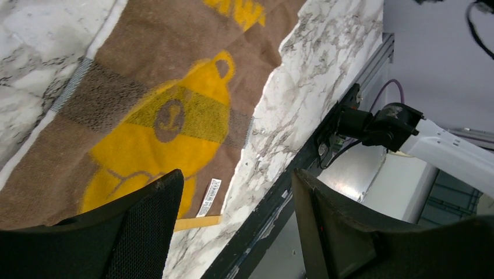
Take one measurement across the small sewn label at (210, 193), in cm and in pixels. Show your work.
Actual size: about 5.4 cm
Endpoints: (201, 216), (217, 179)
Size in pixels = sqrt((217 - 201)^2 + (216 - 179)^2) = 40 px
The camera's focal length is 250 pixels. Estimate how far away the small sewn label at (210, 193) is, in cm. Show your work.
Depth = focal length * actual size / size in pixels = 250 * 5.4 / 40 = 33.8 cm
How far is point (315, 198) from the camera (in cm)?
10.0
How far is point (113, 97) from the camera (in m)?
0.194
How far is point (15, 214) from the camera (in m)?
0.183
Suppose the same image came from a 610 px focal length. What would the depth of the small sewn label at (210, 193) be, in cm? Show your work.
Depth = focal length * actual size / size in pixels = 610 * 5.4 / 40 = 82.3 cm
